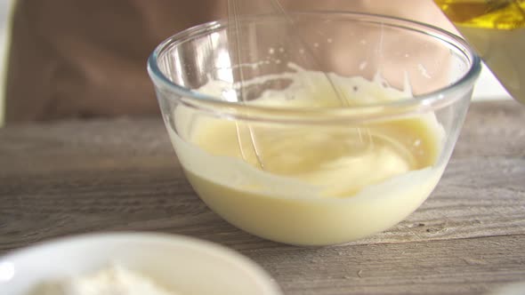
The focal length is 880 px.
1. The creamy yellow mixture seen at (310, 163) — depth?
approximately 0.569 meters
2. Depth estimate for the rim of glass bowl seen at (321, 115), please.
approximately 0.501 meters
3. Please tell me how long the rim of glass bowl seen at (321, 115) is.
approximately 0.191 meters
4. Whats the length of the creamy yellow mixture seen at (310, 163)
approximately 0.165 meters
